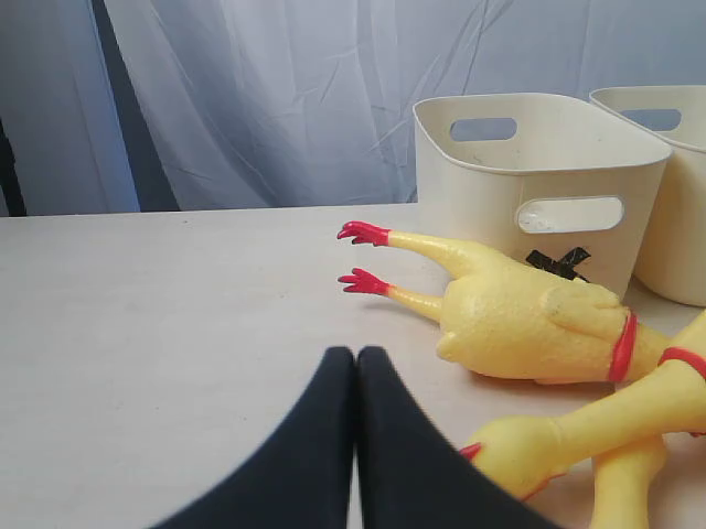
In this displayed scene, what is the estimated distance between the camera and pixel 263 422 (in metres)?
0.375

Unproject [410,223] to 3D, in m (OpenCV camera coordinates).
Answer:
(0.071, -0.020, 0.650)

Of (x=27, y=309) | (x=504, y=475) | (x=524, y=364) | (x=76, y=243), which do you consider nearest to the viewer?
(x=504, y=475)

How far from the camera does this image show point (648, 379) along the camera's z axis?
312mm

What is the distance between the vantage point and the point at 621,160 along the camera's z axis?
48.8 cm

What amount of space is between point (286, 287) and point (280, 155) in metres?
0.402

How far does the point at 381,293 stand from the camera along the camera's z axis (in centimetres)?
46.7

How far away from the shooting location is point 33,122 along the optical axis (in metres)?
1.003

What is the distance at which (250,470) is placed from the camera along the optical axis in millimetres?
71

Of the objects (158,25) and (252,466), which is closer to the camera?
(252,466)

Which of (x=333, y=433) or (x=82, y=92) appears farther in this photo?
(x=82, y=92)

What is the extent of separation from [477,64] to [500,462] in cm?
61.1

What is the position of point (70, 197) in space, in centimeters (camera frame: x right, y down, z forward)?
(-55.9, -8.3, 108.6)

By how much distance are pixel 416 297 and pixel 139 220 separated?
0.390m

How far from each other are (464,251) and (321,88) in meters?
0.474

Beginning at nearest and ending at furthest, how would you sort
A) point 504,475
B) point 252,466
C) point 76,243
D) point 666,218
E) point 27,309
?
1. point 252,466
2. point 504,475
3. point 666,218
4. point 27,309
5. point 76,243

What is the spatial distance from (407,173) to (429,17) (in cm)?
22.7

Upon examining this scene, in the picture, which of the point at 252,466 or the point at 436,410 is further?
the point at 436,410

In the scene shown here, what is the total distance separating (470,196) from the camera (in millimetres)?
411

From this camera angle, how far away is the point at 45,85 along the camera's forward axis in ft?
3.174

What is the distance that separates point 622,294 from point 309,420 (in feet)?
1.468

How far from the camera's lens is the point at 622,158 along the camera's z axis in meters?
0.487

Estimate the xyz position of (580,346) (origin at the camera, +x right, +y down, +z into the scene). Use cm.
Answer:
(15.1, 7.1, 36.0)
